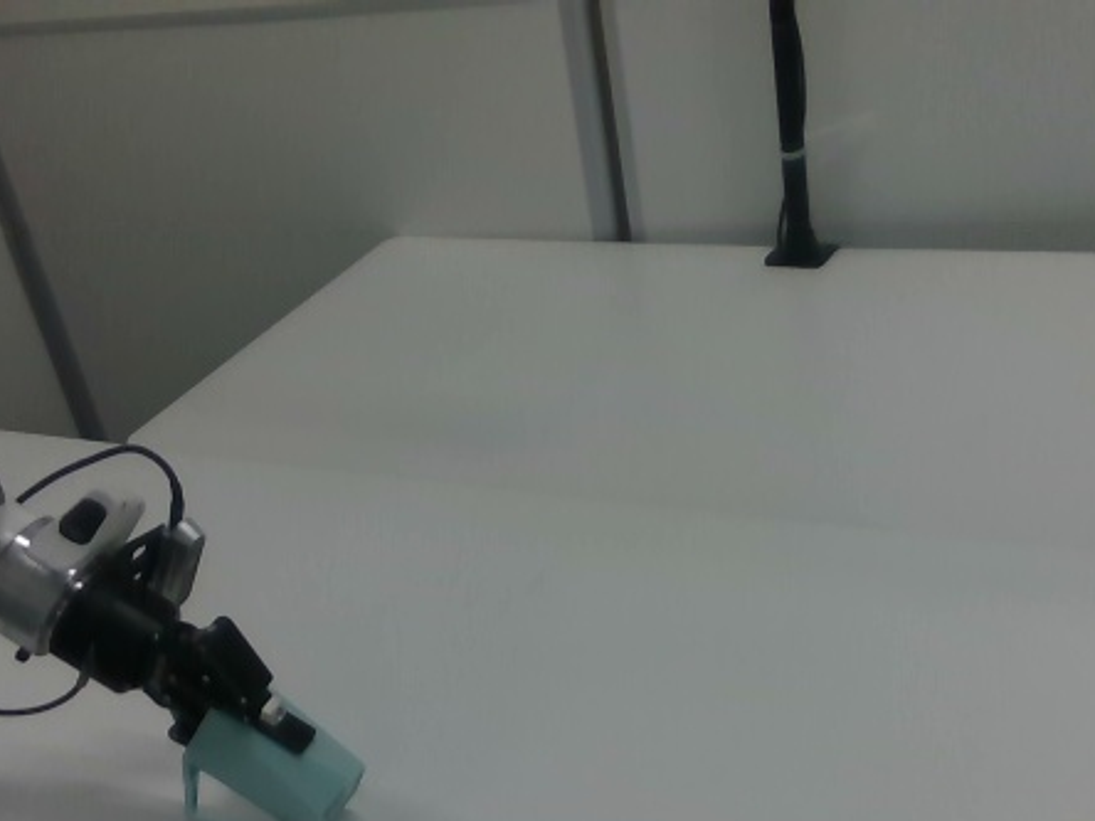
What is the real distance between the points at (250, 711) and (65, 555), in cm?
16.2
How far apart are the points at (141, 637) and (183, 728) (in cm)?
8.6
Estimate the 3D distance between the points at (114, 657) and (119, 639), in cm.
1.2
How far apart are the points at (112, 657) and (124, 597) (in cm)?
4.1
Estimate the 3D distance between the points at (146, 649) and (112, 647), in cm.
2.5
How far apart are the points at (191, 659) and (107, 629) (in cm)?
5.9
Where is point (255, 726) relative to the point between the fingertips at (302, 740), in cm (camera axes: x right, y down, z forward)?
-3.1, -1.1, -0.9
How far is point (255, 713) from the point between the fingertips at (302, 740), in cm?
3.8
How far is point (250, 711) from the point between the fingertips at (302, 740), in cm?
4.3
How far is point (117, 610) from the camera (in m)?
1.016
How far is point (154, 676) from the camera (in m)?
1.047
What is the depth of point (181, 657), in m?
1.019
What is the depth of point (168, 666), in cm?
102.3
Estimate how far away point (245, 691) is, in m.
1.015
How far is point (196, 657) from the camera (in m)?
1.020
